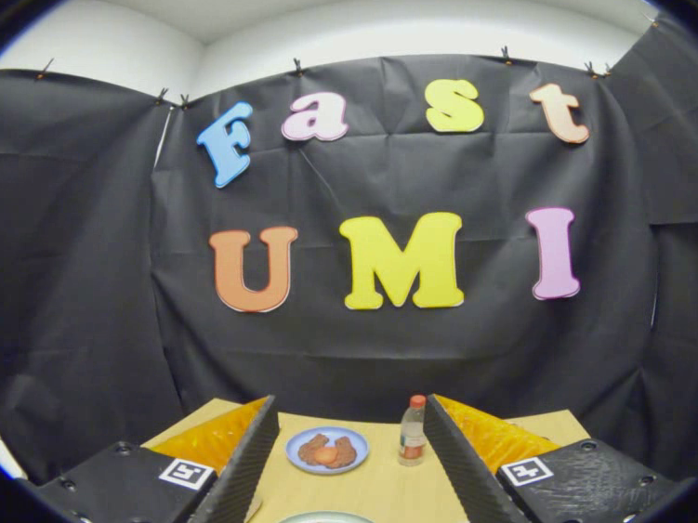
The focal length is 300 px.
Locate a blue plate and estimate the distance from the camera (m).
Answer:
(327,450), 0.583 m

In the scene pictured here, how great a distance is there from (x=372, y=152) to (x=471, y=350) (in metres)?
0.76

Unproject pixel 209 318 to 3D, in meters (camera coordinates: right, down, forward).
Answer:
(-0.496, 0.227, 0.965)

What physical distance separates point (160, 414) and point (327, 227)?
3.452 feet

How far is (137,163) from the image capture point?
92.2 centimetres

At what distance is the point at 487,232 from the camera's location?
800 millimetres

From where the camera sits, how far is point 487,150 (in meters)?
0.79

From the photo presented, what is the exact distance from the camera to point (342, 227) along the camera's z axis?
0.91m

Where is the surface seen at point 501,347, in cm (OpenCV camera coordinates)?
(45.7, 29.4, 77.9)

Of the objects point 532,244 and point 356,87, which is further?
point 356,87

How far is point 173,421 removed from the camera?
0.88m

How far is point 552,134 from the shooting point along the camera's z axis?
27.53 inches

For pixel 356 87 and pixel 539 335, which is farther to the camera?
pixel 356 87

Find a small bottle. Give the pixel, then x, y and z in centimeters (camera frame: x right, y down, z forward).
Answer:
[413, 432], at (13.1, 40.3, 51.1)

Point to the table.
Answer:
(392, 497)

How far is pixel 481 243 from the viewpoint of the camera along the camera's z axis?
2.641 feet

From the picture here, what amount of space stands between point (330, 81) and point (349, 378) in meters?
1.20

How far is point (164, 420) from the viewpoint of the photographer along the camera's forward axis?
0.84 m

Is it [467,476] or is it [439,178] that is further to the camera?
[439,178]

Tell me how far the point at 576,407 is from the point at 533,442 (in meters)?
1.09
